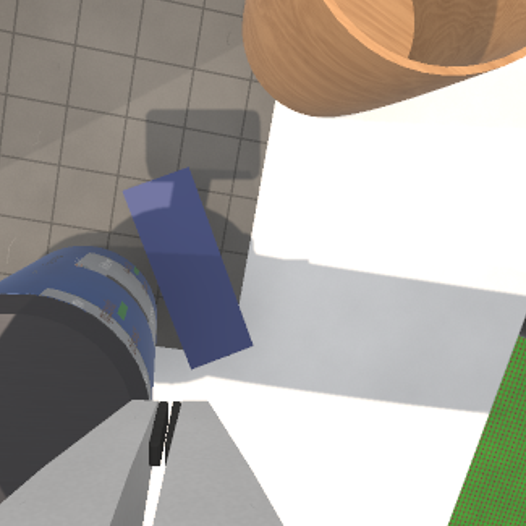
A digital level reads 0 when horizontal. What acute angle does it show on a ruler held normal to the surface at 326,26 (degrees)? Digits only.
0
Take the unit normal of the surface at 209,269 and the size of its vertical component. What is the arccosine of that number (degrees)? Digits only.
0
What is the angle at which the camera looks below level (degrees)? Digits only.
77
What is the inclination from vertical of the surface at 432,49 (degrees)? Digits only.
3
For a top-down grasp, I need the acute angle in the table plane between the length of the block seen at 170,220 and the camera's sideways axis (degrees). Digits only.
71
